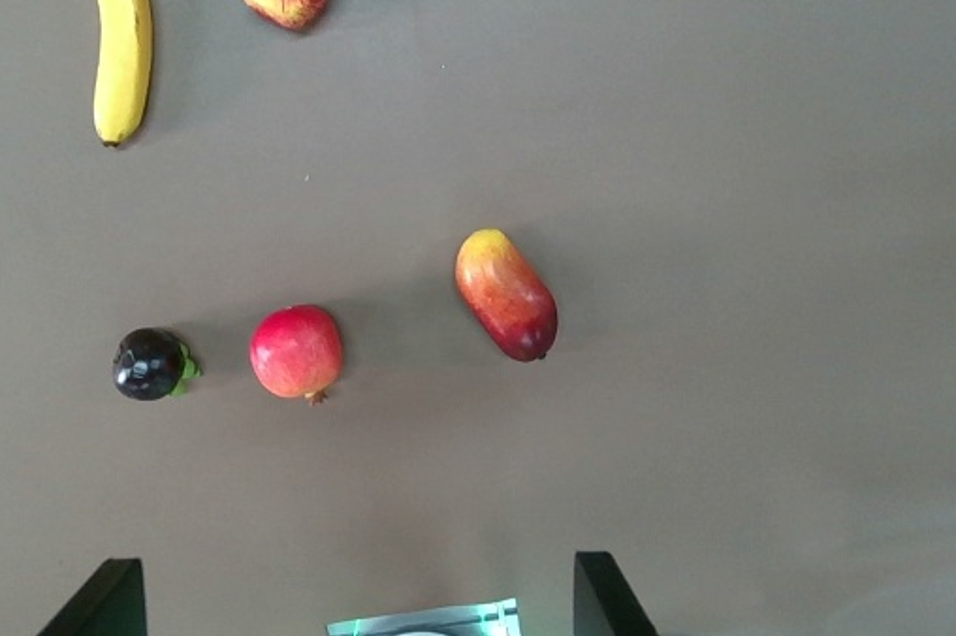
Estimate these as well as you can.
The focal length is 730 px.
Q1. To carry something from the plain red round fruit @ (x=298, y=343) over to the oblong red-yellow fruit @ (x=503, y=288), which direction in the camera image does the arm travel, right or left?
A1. right

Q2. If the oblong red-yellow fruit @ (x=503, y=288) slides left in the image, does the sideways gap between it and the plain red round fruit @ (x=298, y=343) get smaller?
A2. yes

